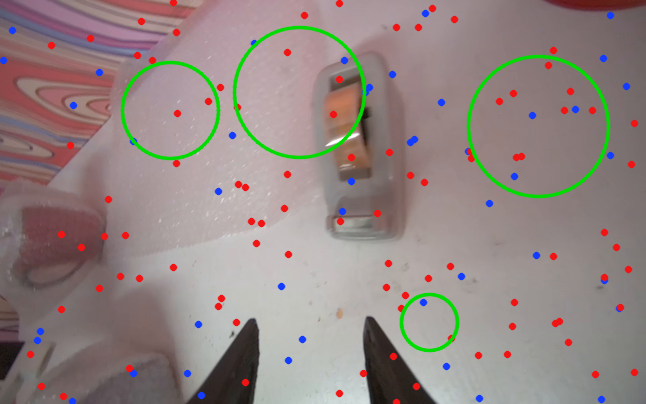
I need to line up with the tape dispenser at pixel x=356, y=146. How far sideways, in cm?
Right 2.6cm.
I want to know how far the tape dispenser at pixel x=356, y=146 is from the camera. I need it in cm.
~14.1cm.
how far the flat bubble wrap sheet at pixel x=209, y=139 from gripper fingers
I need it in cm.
~25.9cm.
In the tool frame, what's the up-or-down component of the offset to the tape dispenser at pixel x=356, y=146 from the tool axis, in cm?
Up 5.3cm.
